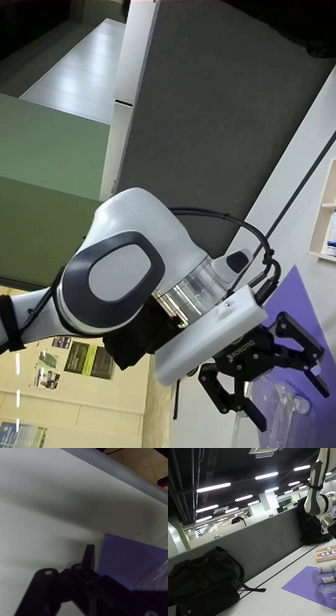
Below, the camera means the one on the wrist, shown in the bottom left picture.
pixel <48, 583> depth:
4.0 inches
pixel <46, 469> depth:
8.9 inches
pixel <158, 528> depth:
11.4 inches
pixel <157, 569> depth:
11.2 inches
pixel <44, 463> depth:
8.8 inches
pixel <43, 599> depth:
3.5 inches
camera-to-pixel <102, 503> distance:
9.9 inches
